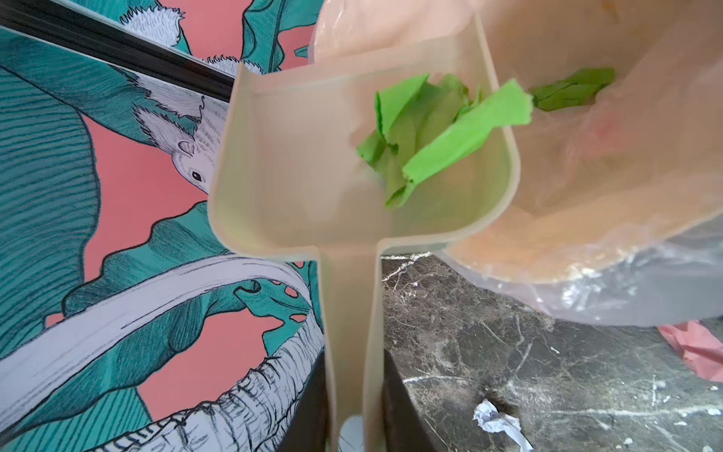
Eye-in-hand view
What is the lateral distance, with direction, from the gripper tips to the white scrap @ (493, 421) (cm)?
right by 18.4 cm

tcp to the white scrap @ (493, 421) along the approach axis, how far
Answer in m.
0.121 m

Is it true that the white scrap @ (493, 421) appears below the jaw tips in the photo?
yes

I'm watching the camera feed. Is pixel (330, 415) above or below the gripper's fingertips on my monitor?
below

